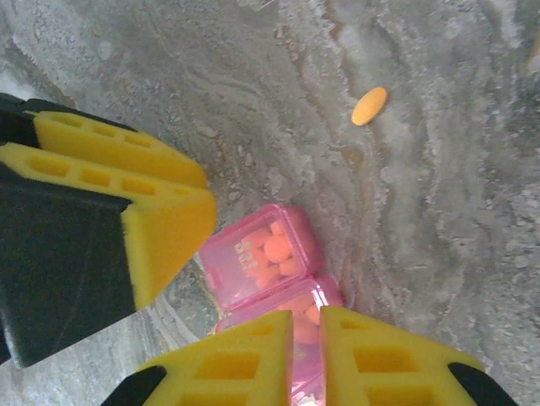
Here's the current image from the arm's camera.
how wide would u say the pill box near (260, 255) is
Round it.
Something like 3 cm.
Estimate depth: the orange pill near (277, 247). Round it.
Estimated at 13 cm.
How long is the pill box near (260, 255)? Round it.
I'd guess 4 cm.
